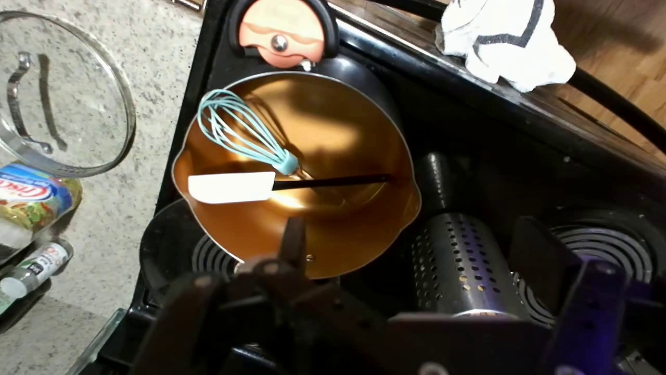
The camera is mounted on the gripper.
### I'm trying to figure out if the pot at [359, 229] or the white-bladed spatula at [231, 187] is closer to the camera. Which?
the white-bladed spatula

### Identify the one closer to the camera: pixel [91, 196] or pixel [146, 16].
pixel [146, 16]

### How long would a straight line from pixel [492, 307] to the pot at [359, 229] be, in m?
0.171m

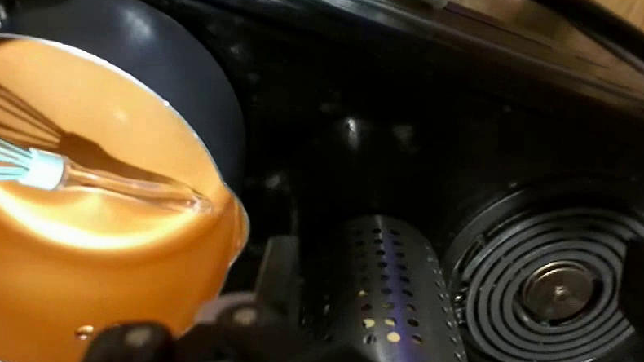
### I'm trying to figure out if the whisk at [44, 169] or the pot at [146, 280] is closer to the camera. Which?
the whisk

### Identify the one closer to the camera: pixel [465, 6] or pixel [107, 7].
pixel [107, 7]

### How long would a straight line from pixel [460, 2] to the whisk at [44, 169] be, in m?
0.345m

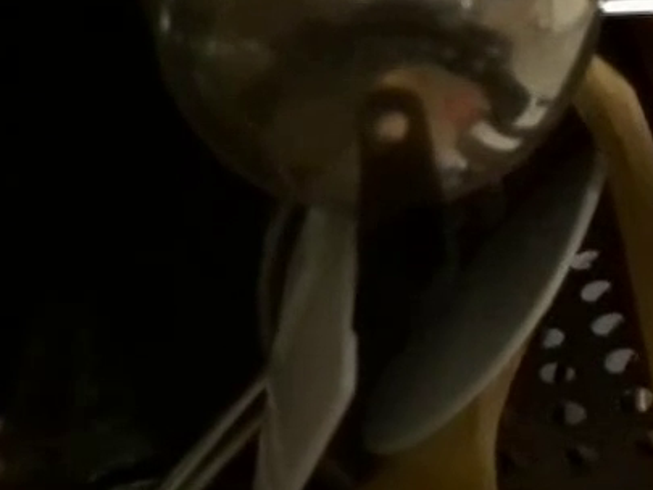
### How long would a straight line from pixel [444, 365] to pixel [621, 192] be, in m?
0.058m

